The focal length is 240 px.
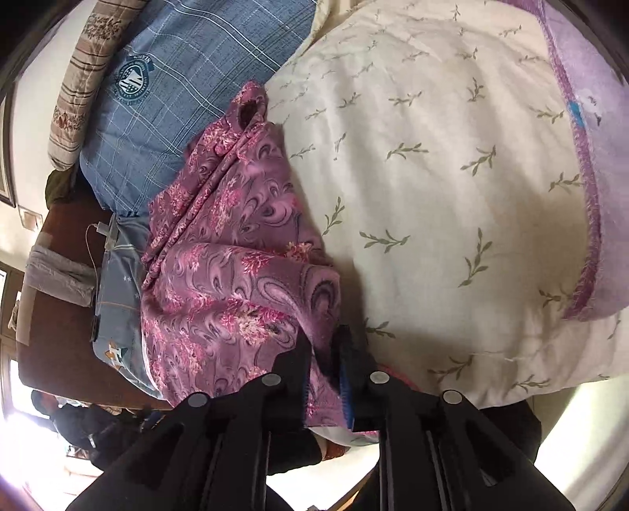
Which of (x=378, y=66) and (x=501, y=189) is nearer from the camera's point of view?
(x=501, y=189)

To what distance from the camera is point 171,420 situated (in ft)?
0.182

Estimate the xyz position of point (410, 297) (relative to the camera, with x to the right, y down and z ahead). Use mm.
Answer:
(44, 14, 110)

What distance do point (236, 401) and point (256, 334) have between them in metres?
0.091

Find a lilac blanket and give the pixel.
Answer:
(590, 118)

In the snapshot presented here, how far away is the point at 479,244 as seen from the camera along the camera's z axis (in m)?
0.090

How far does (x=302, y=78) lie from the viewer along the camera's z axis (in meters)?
0.248

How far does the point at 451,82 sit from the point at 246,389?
0.203m

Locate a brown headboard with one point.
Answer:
(57, 334)

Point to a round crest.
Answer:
[132, 81]

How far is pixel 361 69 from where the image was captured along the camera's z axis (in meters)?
0.178

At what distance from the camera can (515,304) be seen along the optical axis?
7.7cm

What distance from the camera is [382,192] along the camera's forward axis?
0.133m

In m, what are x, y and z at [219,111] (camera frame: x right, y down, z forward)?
(-0.210, -0.330, 0.401)

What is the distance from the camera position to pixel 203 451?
1.93 inches

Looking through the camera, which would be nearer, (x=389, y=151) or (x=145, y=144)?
(x=389, y=151)

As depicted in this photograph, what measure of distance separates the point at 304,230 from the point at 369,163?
0.210 feet

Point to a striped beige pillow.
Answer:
[79,87]

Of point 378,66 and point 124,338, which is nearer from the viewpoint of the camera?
point 378,66

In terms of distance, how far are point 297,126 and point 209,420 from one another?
9.79 inches

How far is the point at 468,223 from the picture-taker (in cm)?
9.5
